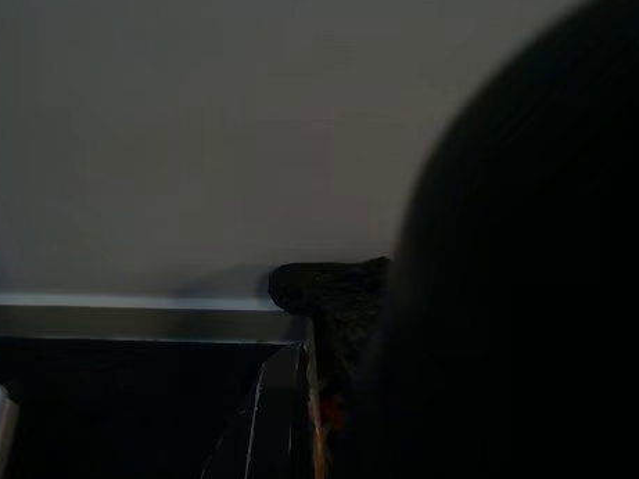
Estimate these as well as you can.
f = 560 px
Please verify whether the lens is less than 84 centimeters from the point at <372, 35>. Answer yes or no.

Yes.

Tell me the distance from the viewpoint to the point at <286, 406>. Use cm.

8.2 centimeters.

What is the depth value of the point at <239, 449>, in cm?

7.8 centimeters.

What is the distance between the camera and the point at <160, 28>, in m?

0.429 meters.

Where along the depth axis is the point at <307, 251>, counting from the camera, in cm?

63.8 centimeters.

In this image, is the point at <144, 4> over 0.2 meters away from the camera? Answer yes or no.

Yes.

